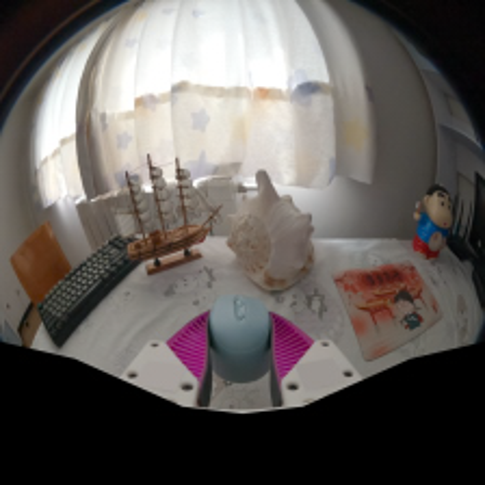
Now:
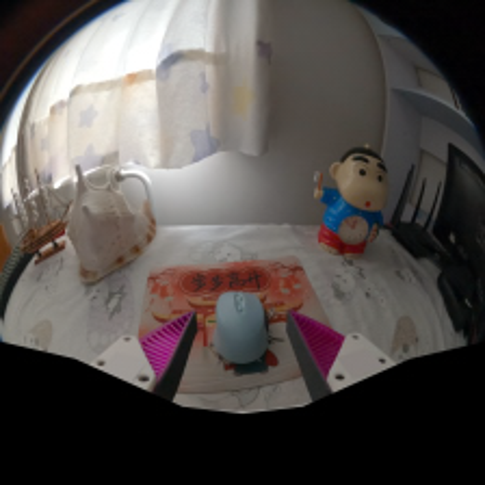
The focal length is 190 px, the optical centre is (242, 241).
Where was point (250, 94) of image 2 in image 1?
[364, 131]
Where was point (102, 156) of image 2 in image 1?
[215, 166]
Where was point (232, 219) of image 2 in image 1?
[338, 234]
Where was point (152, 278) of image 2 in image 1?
[339, 280]
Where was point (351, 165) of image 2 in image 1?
[436, 198]
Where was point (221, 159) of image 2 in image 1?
[337, 182]
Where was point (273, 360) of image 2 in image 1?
[421, 319]
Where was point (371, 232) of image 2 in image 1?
[443, 242]
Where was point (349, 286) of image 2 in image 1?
[436, 278]
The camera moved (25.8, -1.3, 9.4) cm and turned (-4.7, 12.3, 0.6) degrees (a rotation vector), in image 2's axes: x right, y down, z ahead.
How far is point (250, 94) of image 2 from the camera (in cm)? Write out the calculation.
In image 1: (364, 131)
Lens distortion: too large to triangulate
Depth: about 36.0 cm
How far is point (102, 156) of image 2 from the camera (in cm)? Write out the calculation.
In image 1: (215, 166)
Lens distortion: too large to triangulate
Depth: about 45.9 cm
